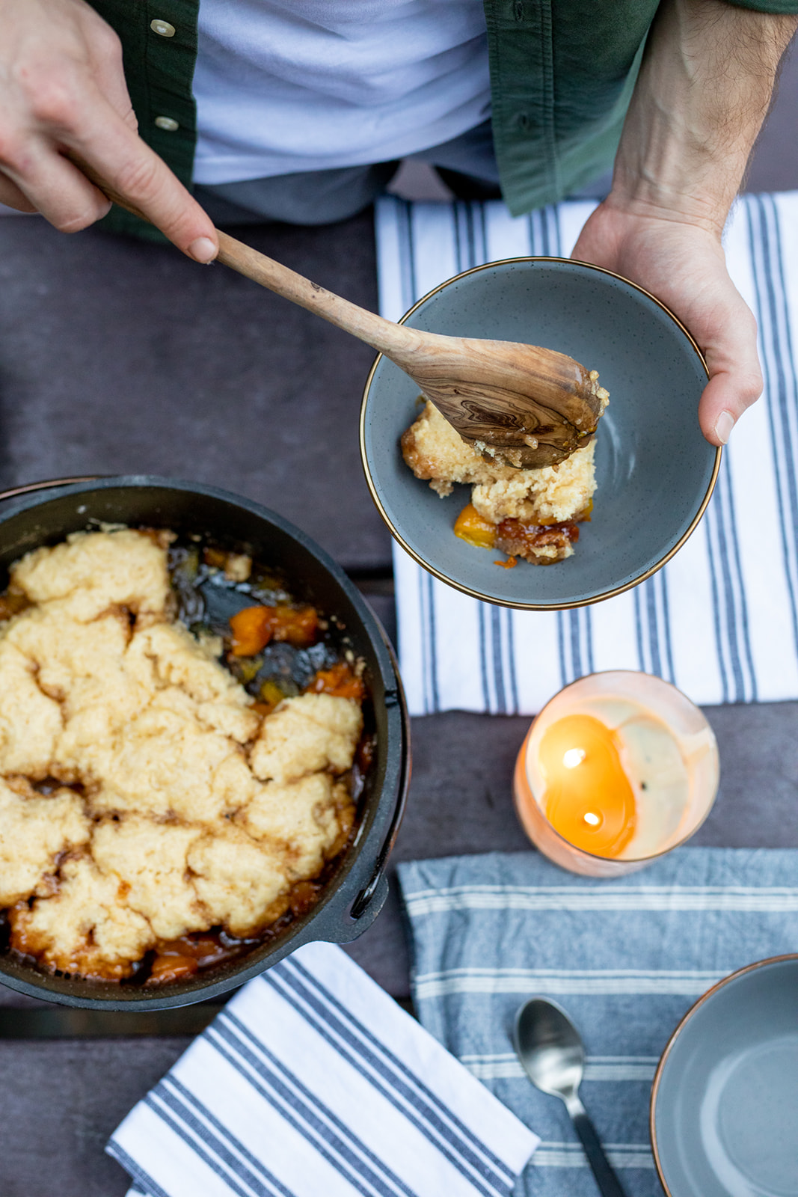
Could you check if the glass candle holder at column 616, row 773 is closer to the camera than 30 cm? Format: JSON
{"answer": false}

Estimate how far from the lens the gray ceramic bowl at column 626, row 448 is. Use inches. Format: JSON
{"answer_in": 21.8}

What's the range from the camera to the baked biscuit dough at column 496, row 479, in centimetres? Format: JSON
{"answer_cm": 53.9}

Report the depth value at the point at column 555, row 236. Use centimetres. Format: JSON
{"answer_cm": 67.5}

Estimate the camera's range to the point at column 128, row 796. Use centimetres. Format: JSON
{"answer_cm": 56.6}

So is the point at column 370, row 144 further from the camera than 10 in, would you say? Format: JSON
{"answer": true}

